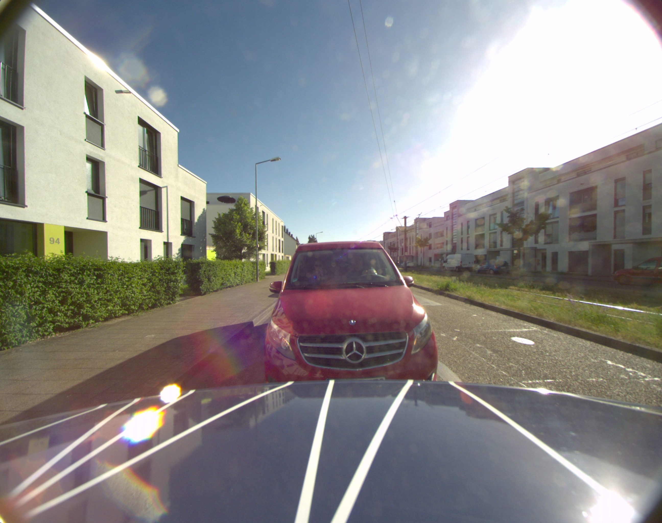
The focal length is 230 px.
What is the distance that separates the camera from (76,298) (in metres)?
4.78

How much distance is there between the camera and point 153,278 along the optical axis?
22.3 ft

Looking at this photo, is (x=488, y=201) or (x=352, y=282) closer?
(x=352, y=282)

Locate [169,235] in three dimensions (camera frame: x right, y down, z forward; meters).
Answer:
(-8.97, -1.59, 12.83)

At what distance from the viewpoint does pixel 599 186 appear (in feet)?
71.5

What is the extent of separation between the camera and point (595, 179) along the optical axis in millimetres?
22149

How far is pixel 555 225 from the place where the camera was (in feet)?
85.7

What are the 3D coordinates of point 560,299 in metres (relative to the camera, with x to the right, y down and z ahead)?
(9.16, 1.43, 9.32)

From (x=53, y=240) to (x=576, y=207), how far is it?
38.2 m

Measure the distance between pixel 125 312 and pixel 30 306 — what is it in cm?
204

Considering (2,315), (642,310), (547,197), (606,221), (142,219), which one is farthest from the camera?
(547,197)

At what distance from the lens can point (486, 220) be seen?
37.3 m

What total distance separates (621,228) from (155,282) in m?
33.6

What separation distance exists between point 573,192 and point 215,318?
3460cm

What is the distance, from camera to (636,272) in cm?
1356

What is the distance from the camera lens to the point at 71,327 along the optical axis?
4765 millimetres

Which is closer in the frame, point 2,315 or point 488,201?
point 2,315

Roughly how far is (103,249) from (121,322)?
5154 millimetres

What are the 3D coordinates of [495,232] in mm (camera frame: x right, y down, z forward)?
(24830, -4886, 35383)

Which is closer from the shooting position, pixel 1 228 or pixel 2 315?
pixel 2 315

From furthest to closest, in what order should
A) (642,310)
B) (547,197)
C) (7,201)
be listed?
(547,197) → (642,310) → (7,201)

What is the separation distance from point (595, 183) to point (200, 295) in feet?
112

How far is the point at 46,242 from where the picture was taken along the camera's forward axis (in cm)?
724
